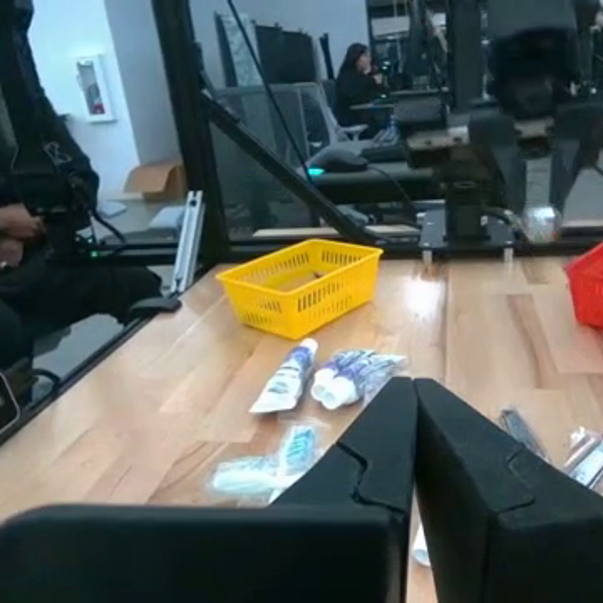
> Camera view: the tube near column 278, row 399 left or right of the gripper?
left
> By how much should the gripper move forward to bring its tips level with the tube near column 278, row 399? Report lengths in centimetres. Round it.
around 27 cm
